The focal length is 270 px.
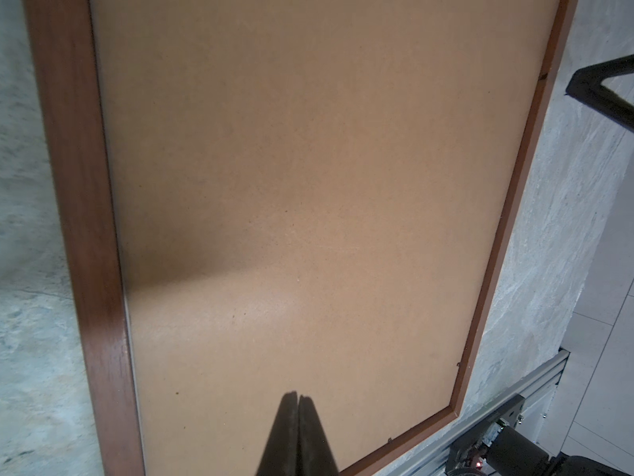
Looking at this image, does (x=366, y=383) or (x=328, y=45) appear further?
(x=366, y=383)

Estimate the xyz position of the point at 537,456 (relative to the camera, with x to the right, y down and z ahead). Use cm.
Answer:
(30.0, 27.9, 37.8)

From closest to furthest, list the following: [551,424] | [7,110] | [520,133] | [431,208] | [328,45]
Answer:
[7,110] < [328,45] < [431,208] < [520,133] < [551,424]

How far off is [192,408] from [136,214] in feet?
0.336

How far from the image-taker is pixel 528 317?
421mm

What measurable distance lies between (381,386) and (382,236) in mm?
132

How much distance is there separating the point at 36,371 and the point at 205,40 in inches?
5.61

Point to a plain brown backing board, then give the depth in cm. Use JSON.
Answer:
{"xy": [315, 185], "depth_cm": 14.8}

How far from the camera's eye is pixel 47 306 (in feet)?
0.309

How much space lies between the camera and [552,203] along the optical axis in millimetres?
357

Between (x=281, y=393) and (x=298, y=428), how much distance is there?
11.0cm

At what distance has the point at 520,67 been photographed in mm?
235

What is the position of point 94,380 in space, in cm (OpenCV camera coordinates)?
(-9.4, 5.6, 10.1)

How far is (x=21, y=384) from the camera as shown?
0.309 feet

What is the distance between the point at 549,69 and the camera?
0.253m

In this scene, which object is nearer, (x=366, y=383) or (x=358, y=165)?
(x=358, y=165)

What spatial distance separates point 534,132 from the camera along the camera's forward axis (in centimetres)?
26.6

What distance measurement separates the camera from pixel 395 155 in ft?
0.576
